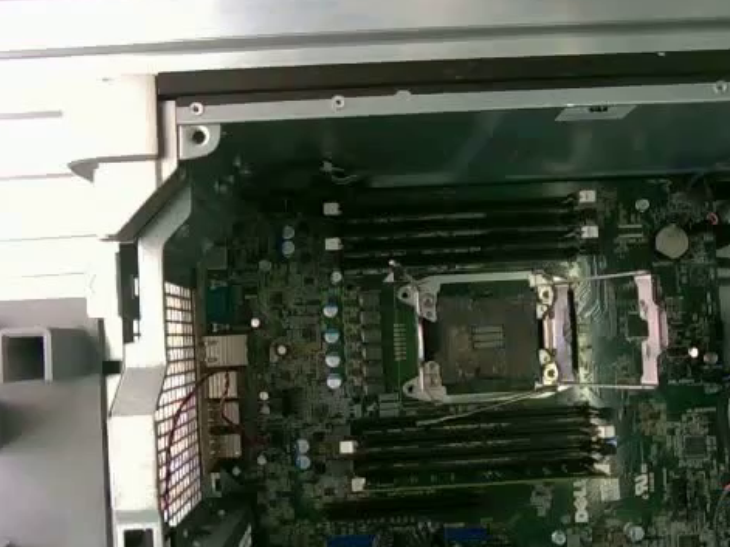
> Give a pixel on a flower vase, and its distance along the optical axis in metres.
I don't see any flower vase in this image.
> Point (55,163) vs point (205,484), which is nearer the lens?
point (205,484)
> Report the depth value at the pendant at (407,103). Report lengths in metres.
I can't find the pendant in this picture.
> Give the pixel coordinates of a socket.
(488,335)
